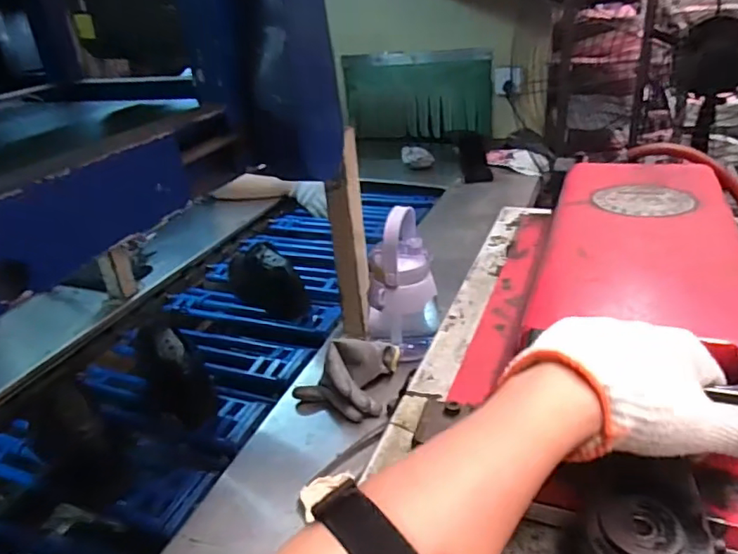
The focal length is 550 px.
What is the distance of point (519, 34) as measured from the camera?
177.0 centimetres

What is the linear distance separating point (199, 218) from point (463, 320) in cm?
116.1

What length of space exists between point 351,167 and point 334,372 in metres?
0.292

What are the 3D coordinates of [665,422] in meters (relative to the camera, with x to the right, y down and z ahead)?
(0.148, 0.073, 0.273)

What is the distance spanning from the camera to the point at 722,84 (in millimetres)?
1115

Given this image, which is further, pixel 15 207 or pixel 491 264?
pixel 491 264

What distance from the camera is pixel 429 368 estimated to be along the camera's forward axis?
57.3 cm

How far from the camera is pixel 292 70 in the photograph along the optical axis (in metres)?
0.591

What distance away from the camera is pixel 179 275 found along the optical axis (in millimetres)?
1211

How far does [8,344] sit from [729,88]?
59.89 inches

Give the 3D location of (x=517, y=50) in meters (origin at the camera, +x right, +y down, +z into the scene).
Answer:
(0.487, -0.742, 1.793)

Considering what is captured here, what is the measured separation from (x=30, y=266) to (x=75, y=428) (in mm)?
367

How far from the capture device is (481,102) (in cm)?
192.3

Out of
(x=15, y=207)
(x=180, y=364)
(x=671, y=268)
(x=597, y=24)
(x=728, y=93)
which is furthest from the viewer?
(x=597, y=24)

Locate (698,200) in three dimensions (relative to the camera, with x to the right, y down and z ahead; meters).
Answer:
(0.336, -0.078, 0.556)

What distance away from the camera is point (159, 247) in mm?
1332

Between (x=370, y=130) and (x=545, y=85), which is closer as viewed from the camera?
(x=545, y=85)

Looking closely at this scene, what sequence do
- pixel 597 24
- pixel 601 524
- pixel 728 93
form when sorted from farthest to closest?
pixel 597 24 > pixel 728 93 > pixel 601 524

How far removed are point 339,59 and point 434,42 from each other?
0.357 metres

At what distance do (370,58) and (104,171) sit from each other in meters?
1.736

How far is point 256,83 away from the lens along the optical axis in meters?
0.597

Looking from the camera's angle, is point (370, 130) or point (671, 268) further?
point (370, 130)

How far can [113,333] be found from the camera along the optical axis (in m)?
1.060
